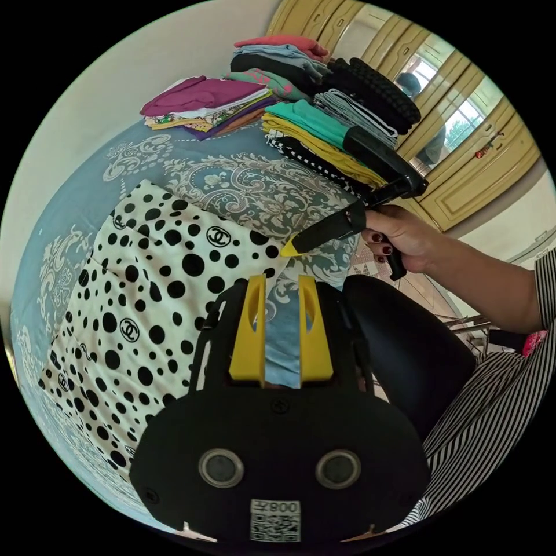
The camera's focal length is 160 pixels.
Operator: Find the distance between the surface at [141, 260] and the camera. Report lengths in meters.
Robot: 0.301 m
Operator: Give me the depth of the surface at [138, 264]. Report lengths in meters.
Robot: 0.301 m
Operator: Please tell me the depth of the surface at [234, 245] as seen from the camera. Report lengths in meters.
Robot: 0.390 m
